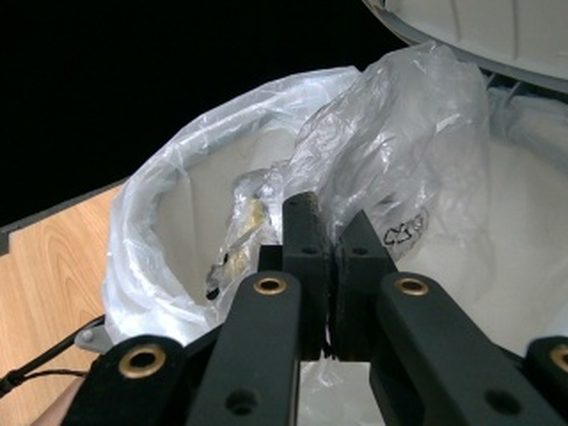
Need depth of the liner bag at 151,231 from the camera.
Estimated at 16.2 centimeters.

How much further from the camera does the lid at 531,34 appear to be than the spot at pixel 258,288?
Roughly 9.7 centimeters farther from the camera.

Please determine whether the spot at pixel 545,39 is closer to the camera than the spot at pixel 215,180.
Yes.

I need to know which is nearer the camera, the spot at pixel 18,235 or the spot at pixel 503,119.
Going with the spot at pixel 503,119.

What's the camera depth reading for the spot at pixel 490,70?
Depth: 20.1 centimeters.

